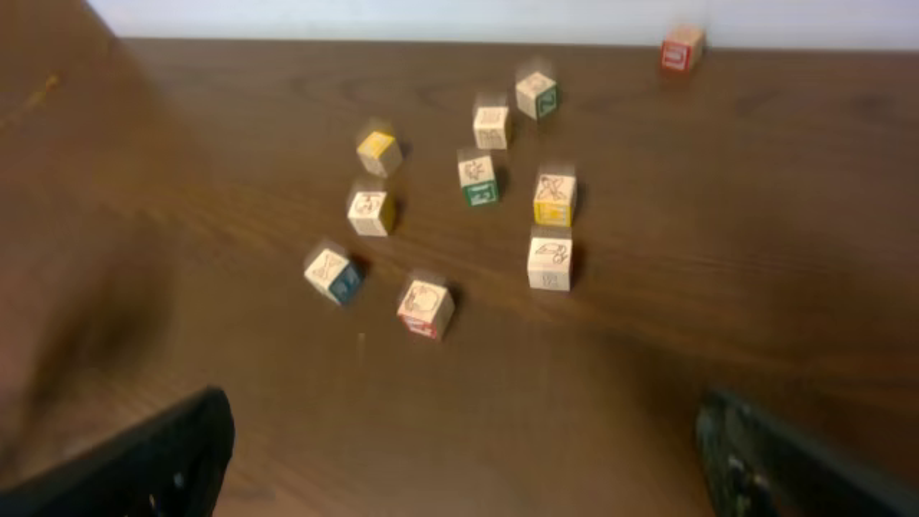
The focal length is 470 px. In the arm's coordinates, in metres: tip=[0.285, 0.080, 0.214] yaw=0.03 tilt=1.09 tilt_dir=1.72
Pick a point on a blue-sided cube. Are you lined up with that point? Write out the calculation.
Blue-sided cube: at (330, 273)
Where the gripper would land if lowered straight down: below the image
Offset right in the image ≈ -0.148 m
Offset up in the image ≈ 0.188 m
Image right, in the arm's axes = (cos(yaw), sin(yaw)) = (cos(0.03), sin(0.03)) = (1.000, 0.030)
Image up, in the arm's axes = (-sin(yaw), cos(yaw)) = (-0.030, 1.000)
Move = offset right * image right + offset up * image up = -0.148 * (1.000, 0.030) + 0.188 * (-0.030, 1.000) = (-0.154, 0.184) m
New position = tip + move = (0.285, 0.080) + (-0.154, 0.184) = (0.131, 0.264) m
Distance to move = sqrt((-0.154)^2 + 0.184^2) = 0.240 m
Lined up (within 0.02 m)? 0.240 >= 0.02, so no
